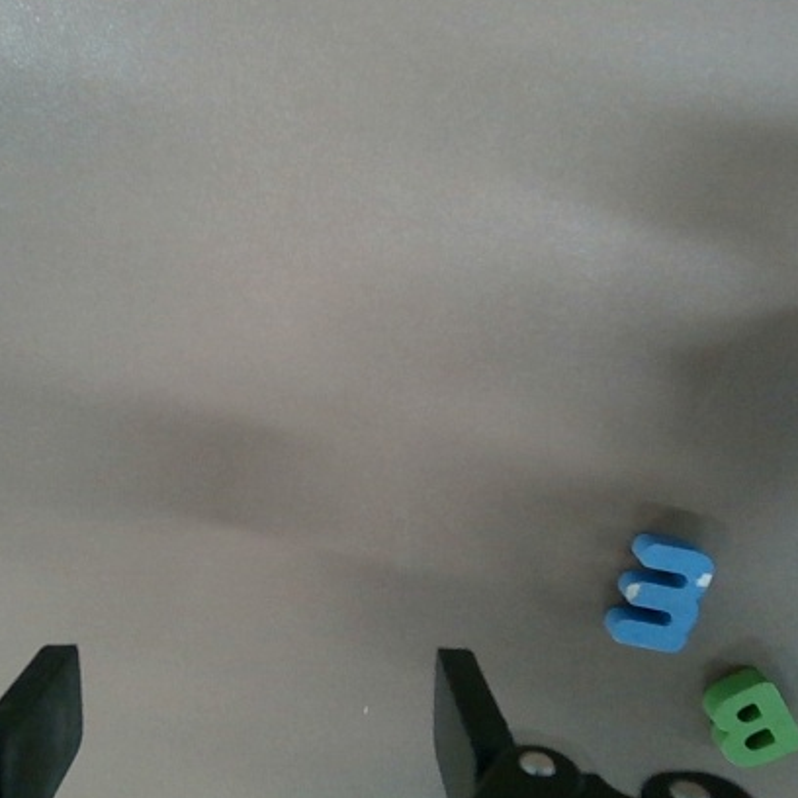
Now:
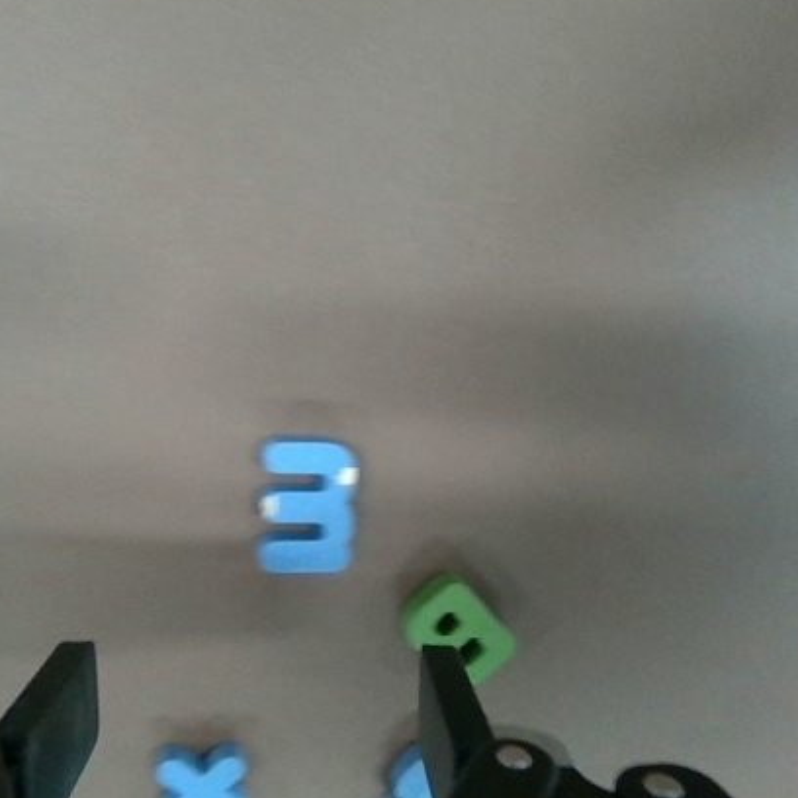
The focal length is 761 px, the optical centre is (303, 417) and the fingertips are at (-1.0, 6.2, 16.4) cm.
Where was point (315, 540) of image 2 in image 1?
[660, 624]
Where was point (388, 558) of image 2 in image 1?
[710, 647]
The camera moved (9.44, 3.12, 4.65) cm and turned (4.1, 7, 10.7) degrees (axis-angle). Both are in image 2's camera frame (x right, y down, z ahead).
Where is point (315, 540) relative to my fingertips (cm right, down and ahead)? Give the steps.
Same point in image 1: (660, 624)
Lens distortion: small
With the camera's turn undone = (660, 624) rotated by (-4.1, -7, -10.7) degrees = (593, 611)
Shift in x = 593 - 315 = 278 px
Pixels from centre = 593 - 303 = 290 px
Depth = (focal length * move right - pixels from centre * move ahead) / shift = (761 * 9.44 - 290 * 4.65) / 278 = (7183.84 - 1348.5) / 278 = 5835.34 / 278 = 21.0 cm
Right of the camera = (x - centre x) * depth / focal length = (315 - 303) * 21.0 / 761 = 0.3 cm
Down from the camera = (y - centre y) * depth / focal length = (540 - 417) * 21.0 / 761 = 3.4 cm
From the fingertips = (right, down, depth) - fingertips = (0.3, 3.4, 21.0) - (-1.0, 6.2, 16.4) = (1.3, -2.8, 4.6) cm
Is that point where the fingertips would close? no
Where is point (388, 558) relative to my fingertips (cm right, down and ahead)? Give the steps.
Same point in image 1: (710, 647)
Lens distortion: small
With the camera's turn undone = (710, 647) rotated by (-4.1, -7, -10.7) degrees = (643, 623)
Shift in x = 643 - 388 = 255 px
Pixels from centre = 643 - 303 = 340 px
Depth = (focal length * move right - pixels from centre * move ahead) / shift = (761 * 9.44 - 340 * 4.65) / 255 = (7183.84 - 1581) / 255 = 5602.84 / 255 = 22.0 cm
Right of the camera = (x - centre x) * depth / focal length = (388 - 303) * 22.0 / 761 = 2.5 cm
Down from the camera = (y - centre y) * depth / focal length = (558 - 417) * 22.0 / 761 = 4.1 cm
From the fingertips = (right, down, depth) - fingertips = (2.5, 4.1, 22.0) - (-1.0, 6.2, 16.4) = (3.5, -2.1, 5.6) cm
Is that point where the fingertips would close? no
